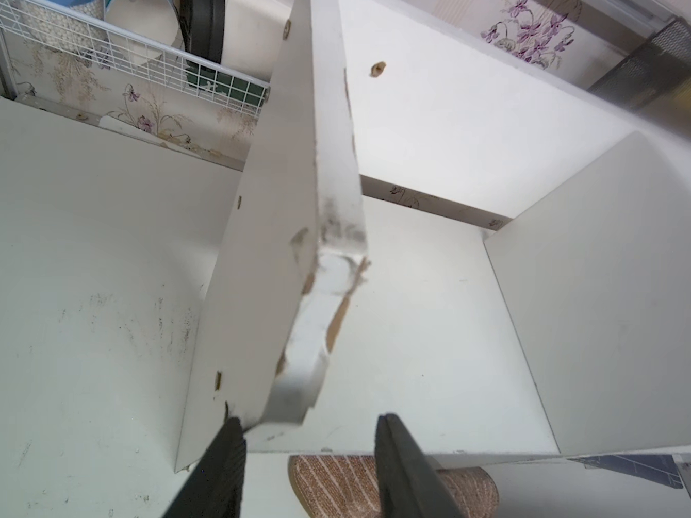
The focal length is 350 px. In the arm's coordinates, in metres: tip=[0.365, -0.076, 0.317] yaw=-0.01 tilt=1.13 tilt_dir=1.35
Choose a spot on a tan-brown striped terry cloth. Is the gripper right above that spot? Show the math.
Tan-brown striped terry cloth: at (336, 486)
Where the gripper would land: (183, 476)
Offset right in the image ≈ 0.145 m
Offset up in the image ≈ -0.008 m
Image right, in the arm's axes = (cos(yaw), sin(yaw)) = (cos(-0.01), sin(-0.01)) = (1.000, -0.010)
Image up, in the arm's axes = (-sin(yaw), cos(yaw)) = (0.010, 1.000)
Move = offset right × image right + offset up × image up = 0.145 × (1.000, -0.010) + (-0.008) × (0.010, 1.000) = (0.145, -0.009) m
Goal = tip + move = (0.365, -0.076) + (0.145, -0.009) = (0.510, -0.085) m
Length of the move = √(0.145² + (-0.009)²) = 0.145 m
Lined up (within 0.02 m)? 0.145 ≥ 0.02, so no
